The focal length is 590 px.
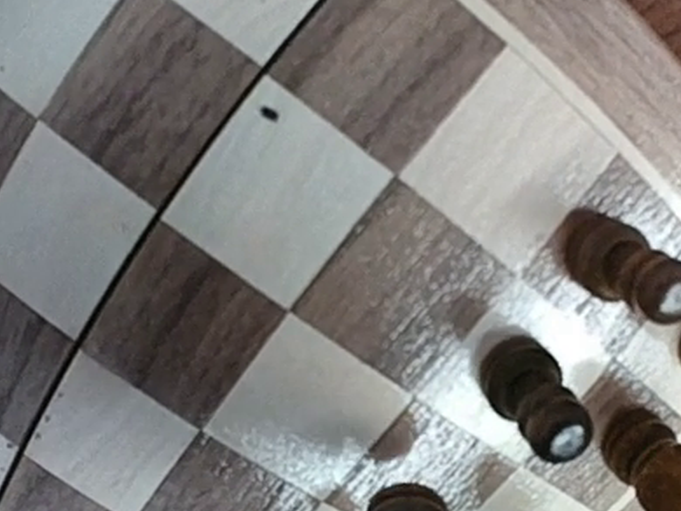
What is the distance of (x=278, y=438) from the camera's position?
11.1cm

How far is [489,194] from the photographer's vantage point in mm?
102

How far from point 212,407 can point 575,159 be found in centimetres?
8.3

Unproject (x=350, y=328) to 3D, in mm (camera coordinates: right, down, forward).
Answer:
(2, 13, 106)

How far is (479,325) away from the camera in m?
0.107

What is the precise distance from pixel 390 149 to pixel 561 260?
39 mm

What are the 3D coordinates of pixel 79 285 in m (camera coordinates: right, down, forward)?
(-0.049, 0.005, 0.103)

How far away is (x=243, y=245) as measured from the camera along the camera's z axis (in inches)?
4.02

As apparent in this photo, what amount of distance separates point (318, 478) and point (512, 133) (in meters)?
0.077

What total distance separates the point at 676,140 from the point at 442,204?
4.9 centimetres

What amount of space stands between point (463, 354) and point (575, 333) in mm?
23

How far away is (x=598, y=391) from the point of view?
112 millimetres

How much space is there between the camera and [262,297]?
0.105 metres

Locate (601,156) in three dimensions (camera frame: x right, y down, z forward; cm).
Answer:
(4.8, -1.9, 10.1)

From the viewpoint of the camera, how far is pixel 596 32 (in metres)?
0.096

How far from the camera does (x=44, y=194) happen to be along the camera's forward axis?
9.9cm

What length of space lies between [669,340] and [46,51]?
136 millimetres

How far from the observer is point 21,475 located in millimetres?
111
